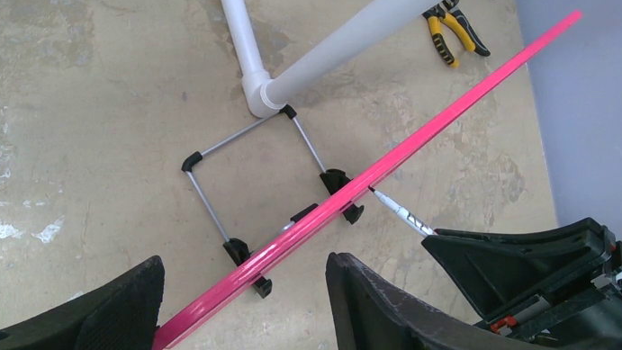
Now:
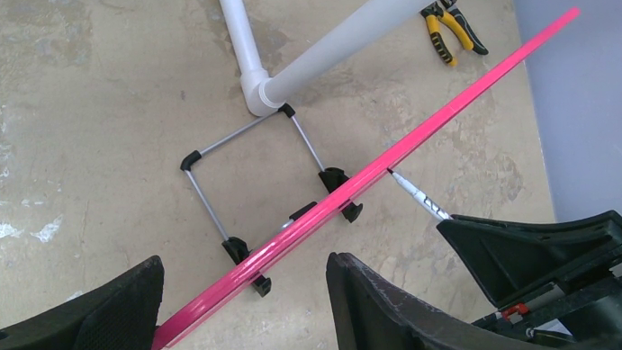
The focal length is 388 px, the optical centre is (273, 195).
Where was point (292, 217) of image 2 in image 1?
[293, 219]
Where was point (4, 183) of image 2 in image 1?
[6, 183]
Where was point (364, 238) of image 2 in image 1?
[365, 240]
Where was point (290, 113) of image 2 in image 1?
[291, 115]
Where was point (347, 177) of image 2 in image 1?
[348, 179]
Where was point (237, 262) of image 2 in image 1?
[238, 263]
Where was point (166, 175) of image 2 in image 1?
[168, 176]
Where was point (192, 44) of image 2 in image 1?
[193, 45]
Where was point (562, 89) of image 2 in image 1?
[564, 91]
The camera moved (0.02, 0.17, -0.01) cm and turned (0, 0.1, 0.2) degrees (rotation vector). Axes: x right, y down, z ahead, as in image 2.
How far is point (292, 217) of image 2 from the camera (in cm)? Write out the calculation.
Same point in image 1: (293, 219)
Lens distortion: small
Corrected for the turn = (293, 219) rotated by (0, -0.1, -0.2) degrees = (292, 219)
Parallax in y = 219 - 217 = 2 px, too small to triangulate
Depth by eye: about 46.1 cm
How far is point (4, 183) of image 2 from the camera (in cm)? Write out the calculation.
Same point in image 1: (6, 183)
Lens distortion: small
Corrected for the turn = (6, 183) rotated by (0, -0.1, -0.2) degrees = (5, 184)
Parallax in x = 5 - 4 = 1 px, too small to triangulate
Depth by eye: about 34.7 cm
